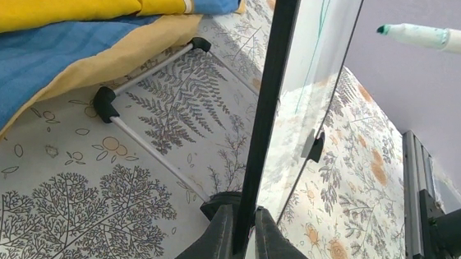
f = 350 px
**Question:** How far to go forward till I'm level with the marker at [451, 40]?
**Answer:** 65 millimeters.

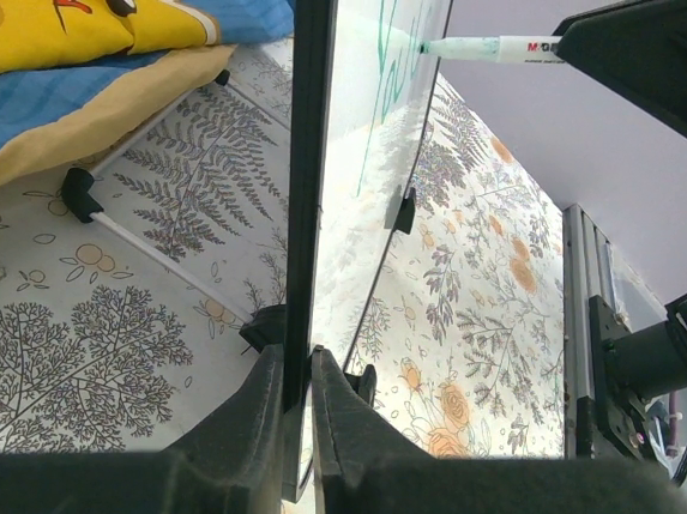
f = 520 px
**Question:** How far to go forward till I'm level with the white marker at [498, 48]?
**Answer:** 127 millimeters.

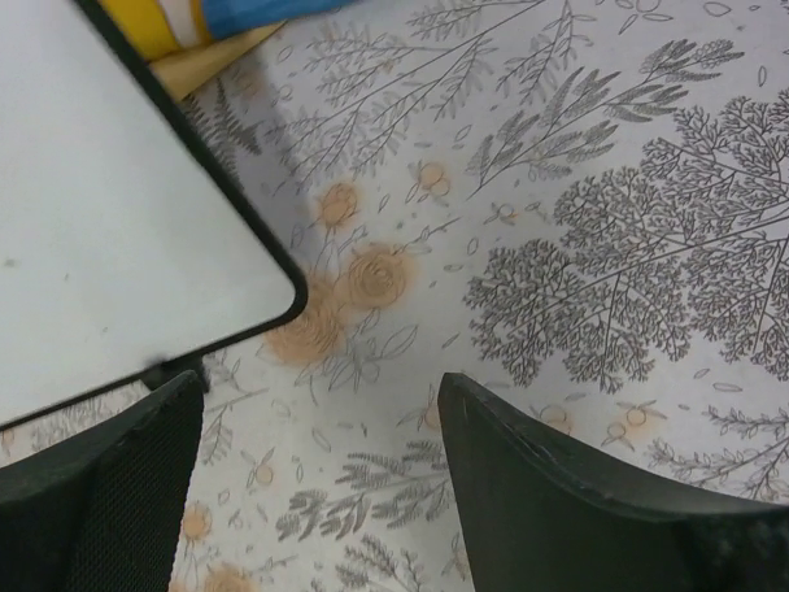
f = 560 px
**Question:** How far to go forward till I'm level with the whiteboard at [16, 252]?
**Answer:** 66 millimeters.

